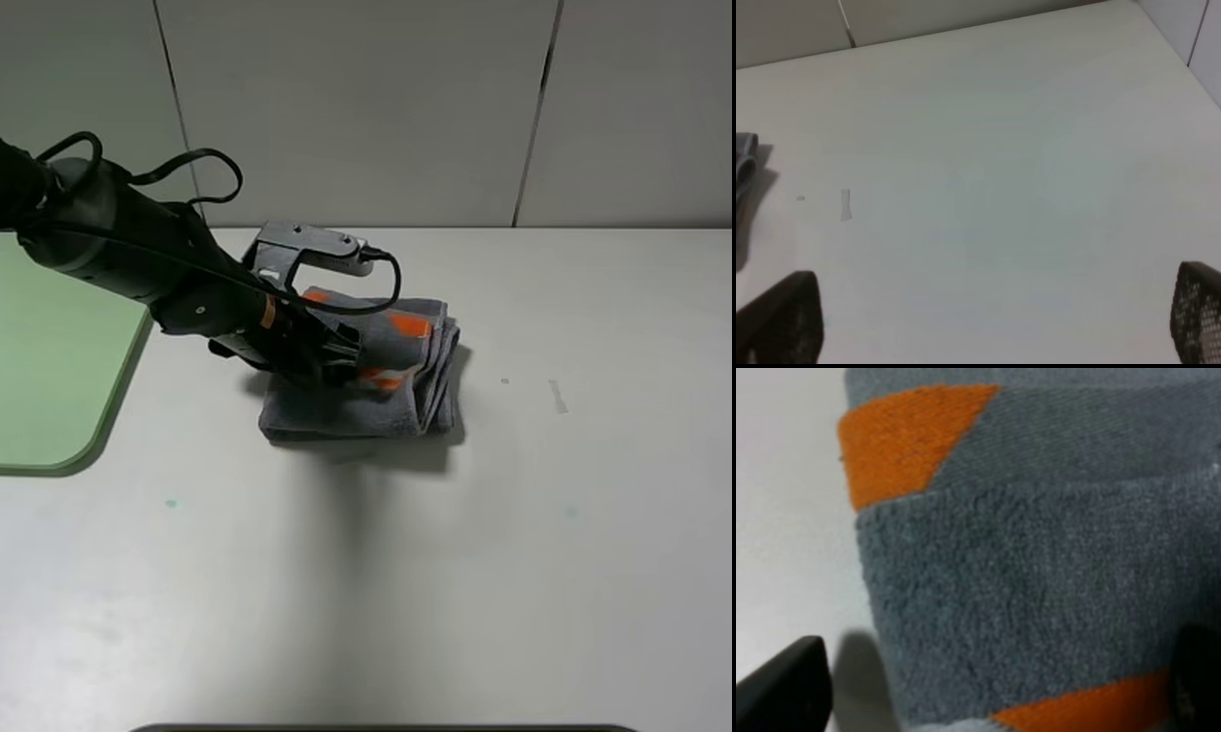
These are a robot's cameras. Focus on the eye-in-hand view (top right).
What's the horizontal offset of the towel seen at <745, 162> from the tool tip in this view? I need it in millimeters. Measured sideways from the fingers, the position of the towel seen at <745, 162> is 239 millimetres left.
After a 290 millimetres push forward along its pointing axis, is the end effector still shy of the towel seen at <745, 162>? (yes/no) Yes
